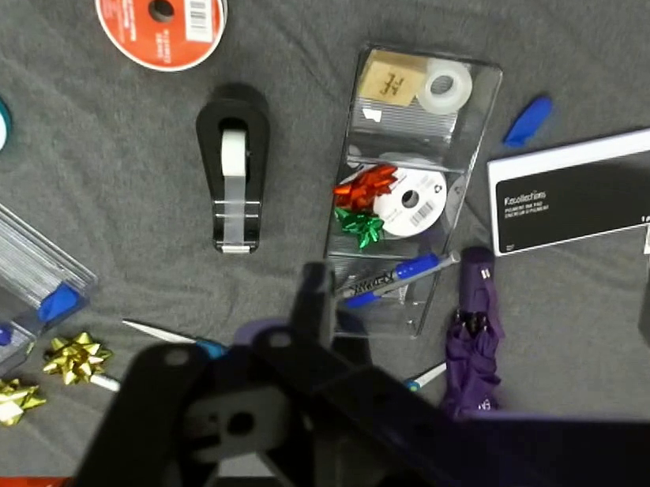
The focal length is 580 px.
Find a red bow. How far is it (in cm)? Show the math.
Pixel: (366, 186)
Edge pixels: (338, 207), (396, 174)
Size in pixels = sqrt((396 - 338)^2 + (207 - 174)^2) = 67 px
Real size: about 6.6 cm
Distance = focal length * real size / size in pixels = 580 * 6.6 / 67 = 57.1 cm
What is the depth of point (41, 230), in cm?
60.3
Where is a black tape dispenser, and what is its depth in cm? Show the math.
Pixel: (259, 157)
Edge pixels: (232, 83), (232, 253)
Size in pixels = 253 - 83 = 170 px
Real size: about 16.5 cm
Distance = focal length * real size / size in pixels = 580 * 16.5 / 170 = 56.3 cm
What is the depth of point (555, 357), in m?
0.83
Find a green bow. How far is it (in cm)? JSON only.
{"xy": [360, 226], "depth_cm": 58.8}
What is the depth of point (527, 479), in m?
0.07
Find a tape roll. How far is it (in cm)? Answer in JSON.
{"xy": [460, 90], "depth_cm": 55.1}
